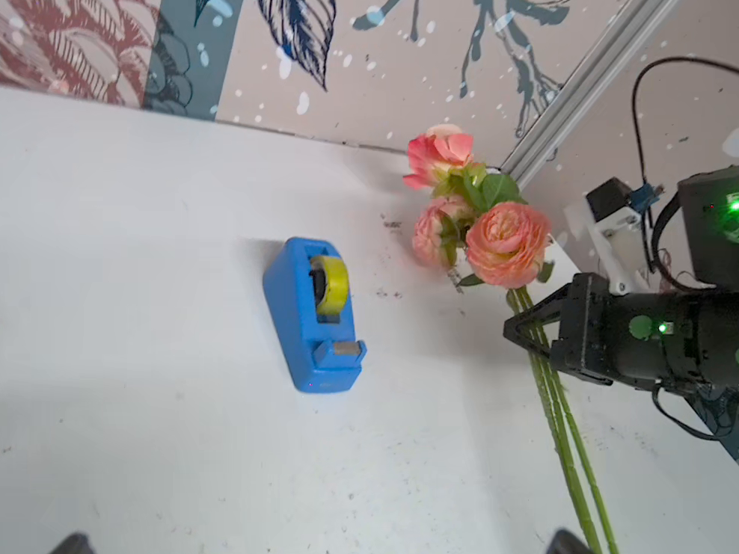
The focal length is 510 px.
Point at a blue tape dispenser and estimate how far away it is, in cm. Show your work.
Pixel: (306, 278)
Edges: (294, 238), (333, 391)
Apparent size = sqrt((333 - 294)**2 + (391 - 238)**2) = 158 px
Actual size ~ 12.1 cm
Depth = focal length * actual size / apparent size = 510 * 12.1 / 158 = 39.1 cm
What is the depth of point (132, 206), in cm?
44.0
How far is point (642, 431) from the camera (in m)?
0.56
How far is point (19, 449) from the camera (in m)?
0.28
